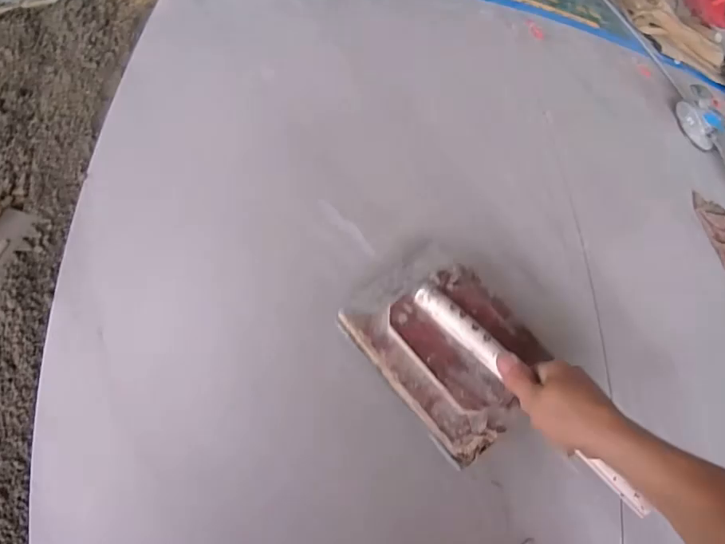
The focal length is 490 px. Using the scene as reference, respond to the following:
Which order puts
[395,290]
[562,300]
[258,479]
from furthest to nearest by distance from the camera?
[562,300] → [395,290] → [258,479]

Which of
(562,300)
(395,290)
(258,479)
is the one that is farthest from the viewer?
(562,300)

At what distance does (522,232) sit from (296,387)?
1.330ft

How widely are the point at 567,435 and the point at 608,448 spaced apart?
0.038 metres

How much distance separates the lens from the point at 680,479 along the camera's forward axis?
12.28 inches

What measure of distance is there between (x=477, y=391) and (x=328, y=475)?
18.6 centimetres

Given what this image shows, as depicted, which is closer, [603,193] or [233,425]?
[233,425]

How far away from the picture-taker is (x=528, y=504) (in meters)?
0.520

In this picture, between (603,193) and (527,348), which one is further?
(603,193)

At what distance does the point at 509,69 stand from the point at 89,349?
33.96 inches

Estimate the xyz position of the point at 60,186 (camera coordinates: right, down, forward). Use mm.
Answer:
(-434, -137, 608)

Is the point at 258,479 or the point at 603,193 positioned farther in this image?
the point at 603,193

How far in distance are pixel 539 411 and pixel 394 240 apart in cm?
32.8

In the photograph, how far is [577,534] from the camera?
0.510 meters

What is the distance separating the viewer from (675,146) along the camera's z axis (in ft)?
2.968

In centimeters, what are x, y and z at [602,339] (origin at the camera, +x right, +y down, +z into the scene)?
(34.6, 8.9, 64.4)

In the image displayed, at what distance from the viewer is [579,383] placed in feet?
1.314

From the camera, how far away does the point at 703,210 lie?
2.654ft

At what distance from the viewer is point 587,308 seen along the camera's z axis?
661mm

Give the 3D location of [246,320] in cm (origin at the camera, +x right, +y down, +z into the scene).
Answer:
(-13.4, 5.4, 55.7)

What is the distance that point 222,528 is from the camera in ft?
1.511

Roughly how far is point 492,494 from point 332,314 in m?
0.287

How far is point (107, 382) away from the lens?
1.642ft
